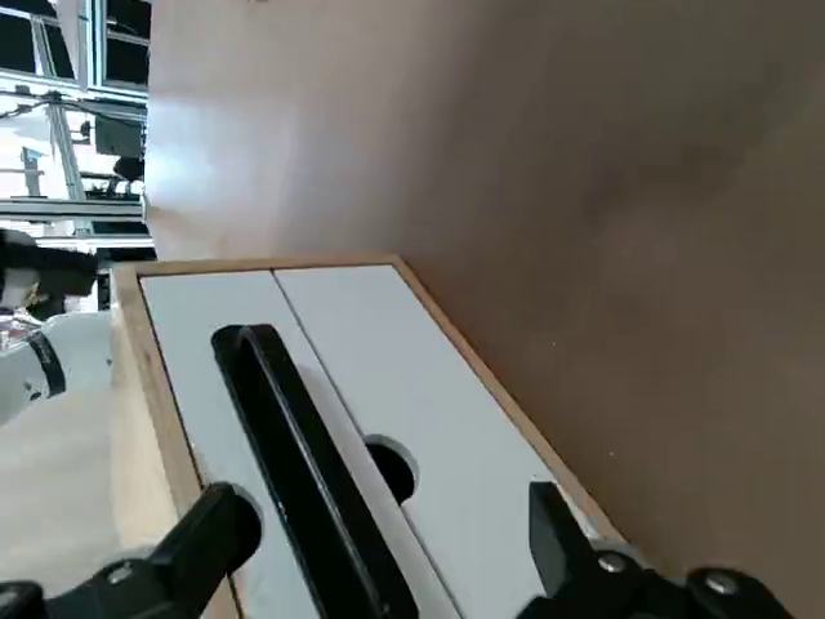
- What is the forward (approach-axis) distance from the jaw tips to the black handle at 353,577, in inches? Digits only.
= 0.9
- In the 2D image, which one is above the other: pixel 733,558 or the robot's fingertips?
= the robot's fingertips
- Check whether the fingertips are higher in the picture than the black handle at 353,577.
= yes
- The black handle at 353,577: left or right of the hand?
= left
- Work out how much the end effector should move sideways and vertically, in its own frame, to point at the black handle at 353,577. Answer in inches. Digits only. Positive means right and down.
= (-0.5, 1.8)
